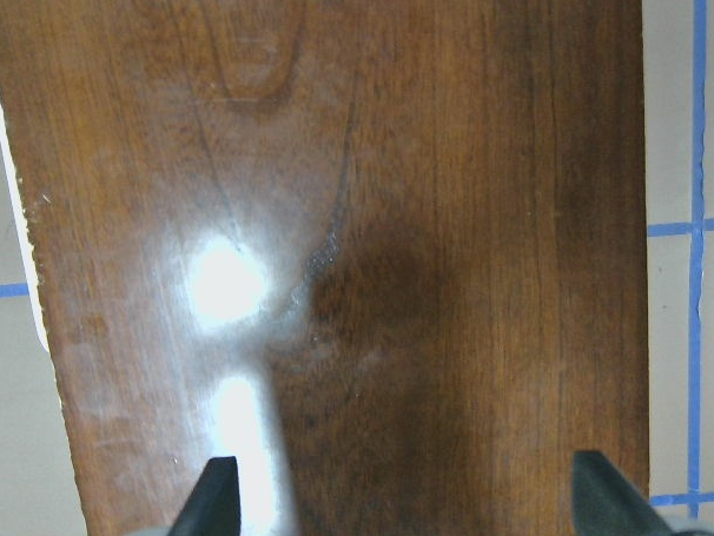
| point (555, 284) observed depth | 23.4 centimetres |
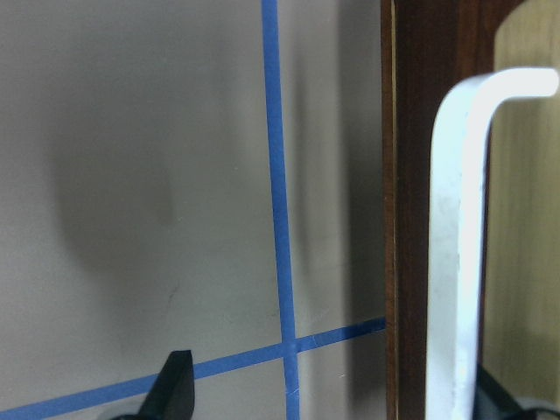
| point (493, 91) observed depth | 12.7 centimetres |
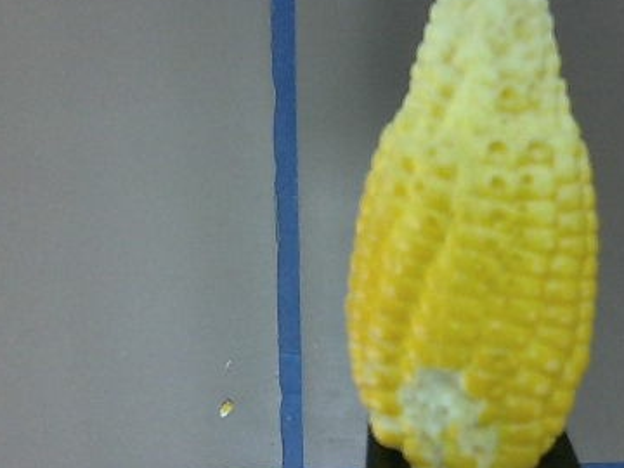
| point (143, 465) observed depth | 38.0 centimetres |
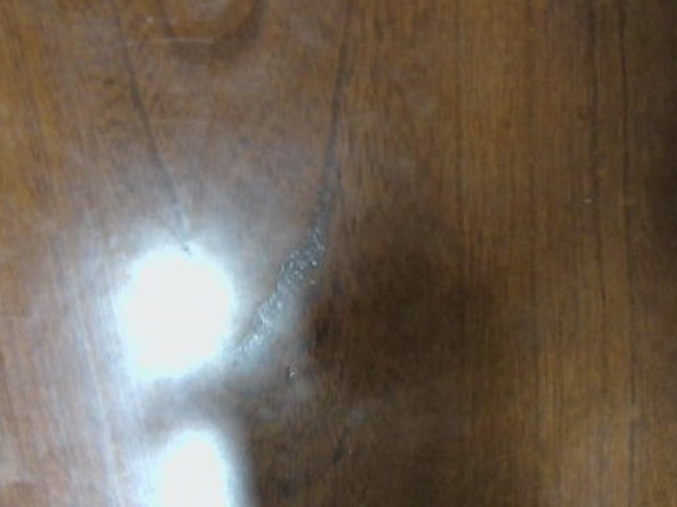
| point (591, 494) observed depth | 24.2 centimetres |
